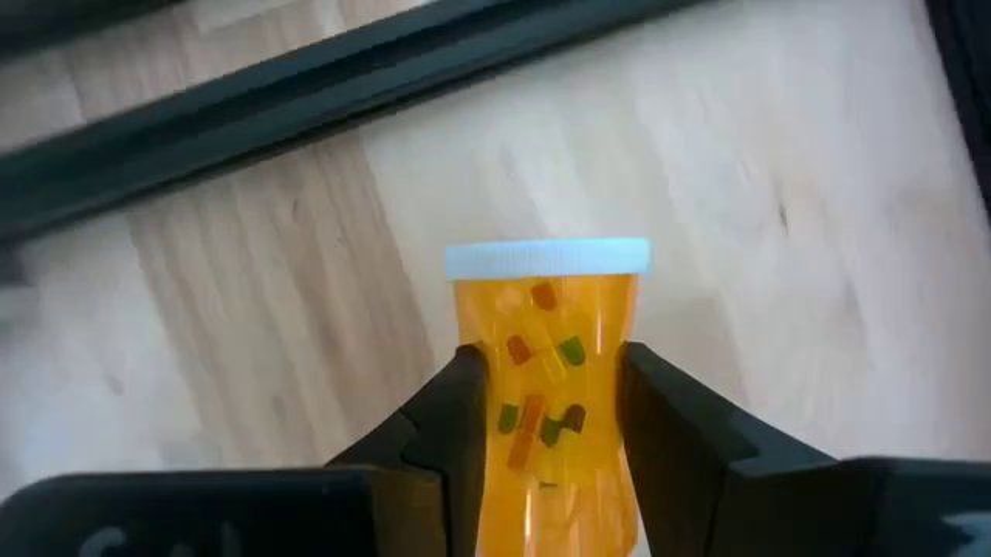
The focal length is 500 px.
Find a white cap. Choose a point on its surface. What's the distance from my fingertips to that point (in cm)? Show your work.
Where the fingertips would meet: at (546, 371), depth ≈ 11.0 cm
White cap: at (600, 256), depth ≈ 8.7 cm
Forward = object depth - fingertip depth = 8.7 - 11.0 = -2.3 cm
Right of the fingertips ≈ 0.7 cm
Down from the fingertips ≈ -2.4 cm
Distance = √(forward² + right² + down²) = √((-2.3)² + 0.7² + (-2.4)²) = 3.4 cm
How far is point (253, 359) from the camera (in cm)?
16.6
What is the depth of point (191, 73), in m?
0.159
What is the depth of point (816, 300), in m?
0.168
